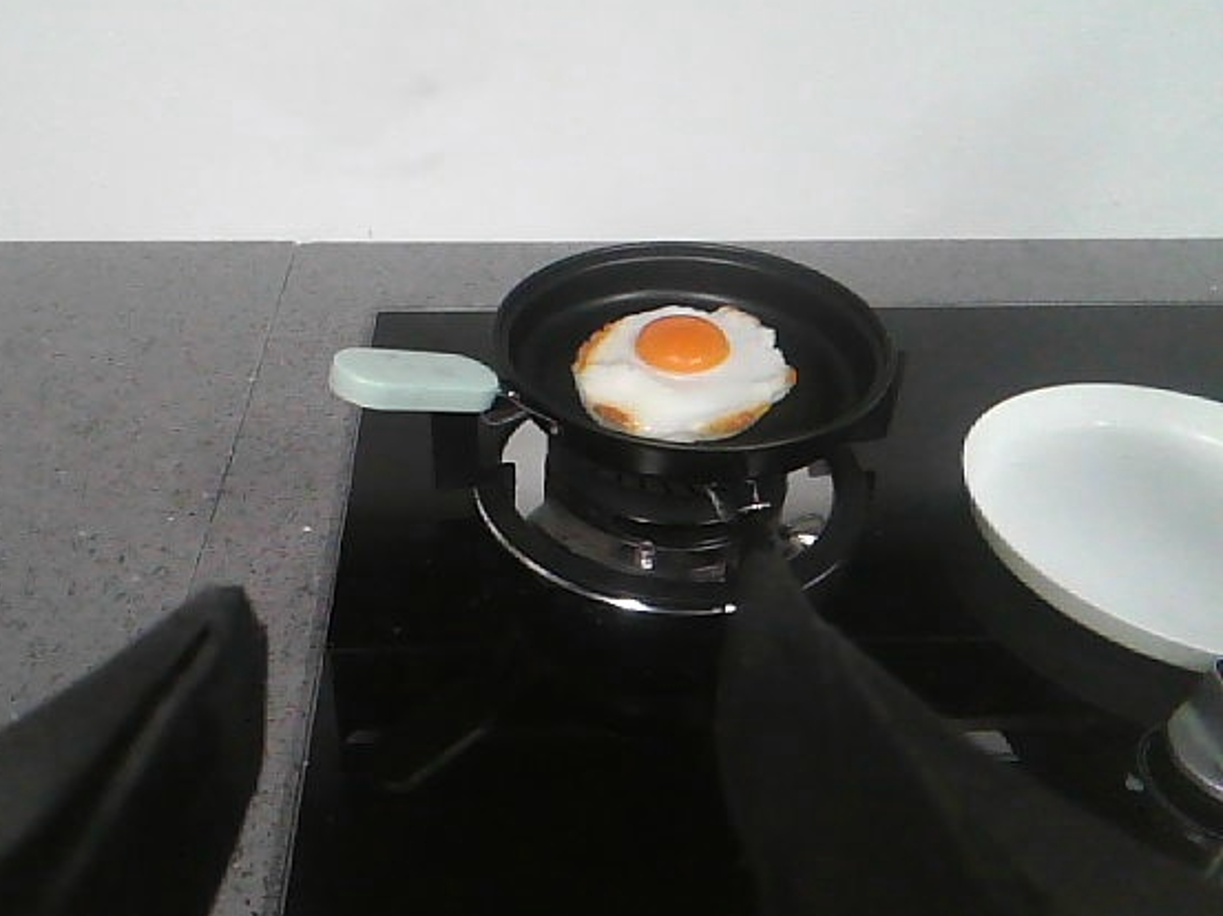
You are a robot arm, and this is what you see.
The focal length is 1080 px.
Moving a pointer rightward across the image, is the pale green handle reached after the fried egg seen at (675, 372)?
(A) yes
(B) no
B
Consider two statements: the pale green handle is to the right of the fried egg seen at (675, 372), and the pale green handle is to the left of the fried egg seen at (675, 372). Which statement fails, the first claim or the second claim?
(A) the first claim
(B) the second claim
A
